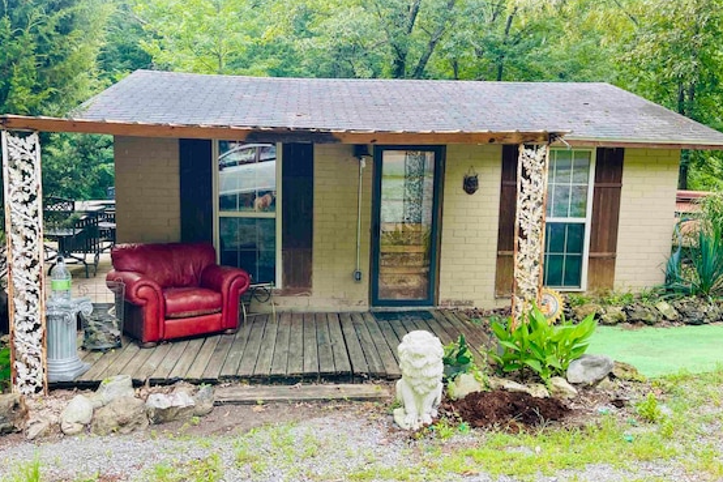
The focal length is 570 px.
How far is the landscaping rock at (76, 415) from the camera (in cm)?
409.0
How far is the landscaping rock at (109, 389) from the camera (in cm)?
435.9
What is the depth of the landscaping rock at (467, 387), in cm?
451.2
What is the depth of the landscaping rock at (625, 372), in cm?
502.7
